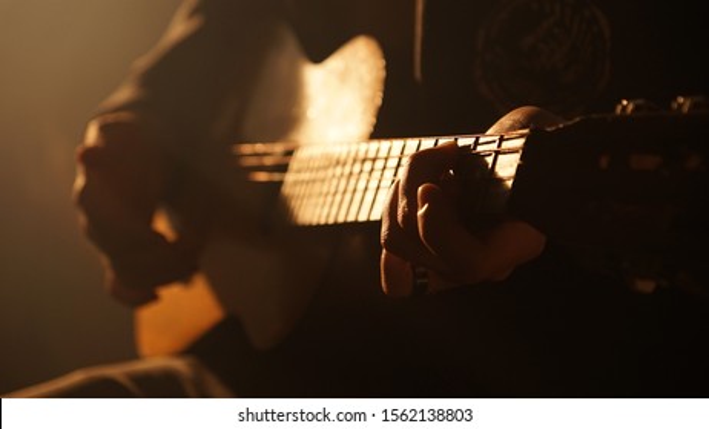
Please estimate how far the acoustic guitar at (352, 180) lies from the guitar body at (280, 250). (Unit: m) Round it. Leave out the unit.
0.18
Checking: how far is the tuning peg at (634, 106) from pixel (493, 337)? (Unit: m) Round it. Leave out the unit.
0.26
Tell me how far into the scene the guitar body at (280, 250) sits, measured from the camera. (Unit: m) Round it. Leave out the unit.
0.93
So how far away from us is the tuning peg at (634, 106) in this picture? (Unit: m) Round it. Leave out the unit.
0.61
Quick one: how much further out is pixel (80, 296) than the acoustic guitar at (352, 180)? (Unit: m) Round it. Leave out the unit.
0.32
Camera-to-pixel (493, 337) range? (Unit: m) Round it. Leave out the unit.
0.82
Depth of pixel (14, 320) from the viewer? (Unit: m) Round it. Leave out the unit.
1.04
